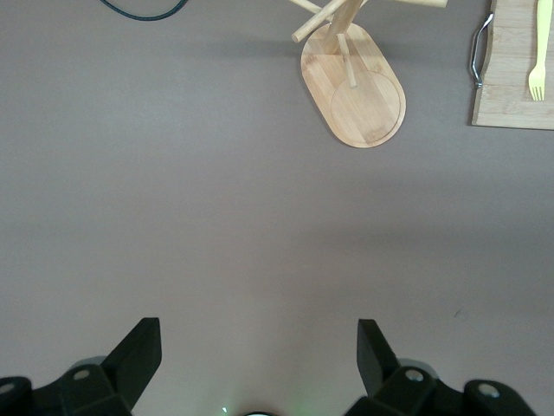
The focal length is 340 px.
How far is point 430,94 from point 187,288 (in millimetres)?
571

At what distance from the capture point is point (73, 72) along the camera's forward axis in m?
0.581

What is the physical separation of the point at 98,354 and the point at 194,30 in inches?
25.87

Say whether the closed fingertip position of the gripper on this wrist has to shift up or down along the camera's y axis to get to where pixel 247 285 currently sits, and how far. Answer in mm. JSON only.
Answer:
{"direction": "down", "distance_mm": 81}

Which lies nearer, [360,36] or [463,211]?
[360,36]

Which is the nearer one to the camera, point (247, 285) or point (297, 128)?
point (297, 128)

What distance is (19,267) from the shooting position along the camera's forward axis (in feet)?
2.146

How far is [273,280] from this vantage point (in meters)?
0.651

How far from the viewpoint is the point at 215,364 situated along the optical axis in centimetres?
69.0

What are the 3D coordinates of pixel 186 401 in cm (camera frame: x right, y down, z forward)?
(-19.9, 40.5, 71.0)

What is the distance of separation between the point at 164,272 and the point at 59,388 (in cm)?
57.8

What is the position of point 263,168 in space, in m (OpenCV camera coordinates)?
(-0.029, -0.078, 0.609)

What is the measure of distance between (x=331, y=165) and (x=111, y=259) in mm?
458

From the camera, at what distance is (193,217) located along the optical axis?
629 millimetres

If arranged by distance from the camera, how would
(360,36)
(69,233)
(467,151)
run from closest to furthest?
(360,36)
(467,151)
(69,233)

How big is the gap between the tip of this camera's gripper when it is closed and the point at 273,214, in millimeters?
464

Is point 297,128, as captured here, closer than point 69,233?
Yes

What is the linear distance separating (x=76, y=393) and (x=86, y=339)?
711mm

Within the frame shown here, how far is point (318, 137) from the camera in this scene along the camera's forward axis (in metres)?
0.596

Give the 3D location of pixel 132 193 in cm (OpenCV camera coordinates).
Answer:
(-27.5, -3.4, 62.2)

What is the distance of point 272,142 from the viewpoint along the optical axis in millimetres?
599

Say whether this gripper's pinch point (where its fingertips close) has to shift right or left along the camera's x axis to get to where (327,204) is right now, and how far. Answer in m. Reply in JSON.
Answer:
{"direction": "right", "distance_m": 0.098}

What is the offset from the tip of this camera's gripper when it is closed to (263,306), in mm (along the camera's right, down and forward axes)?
(-22, 124, 498)

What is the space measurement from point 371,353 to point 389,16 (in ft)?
1.938

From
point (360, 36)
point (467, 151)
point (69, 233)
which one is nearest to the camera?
point (360, 36)

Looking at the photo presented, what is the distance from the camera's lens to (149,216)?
63.0 centimetres

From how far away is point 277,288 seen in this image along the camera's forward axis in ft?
2.146
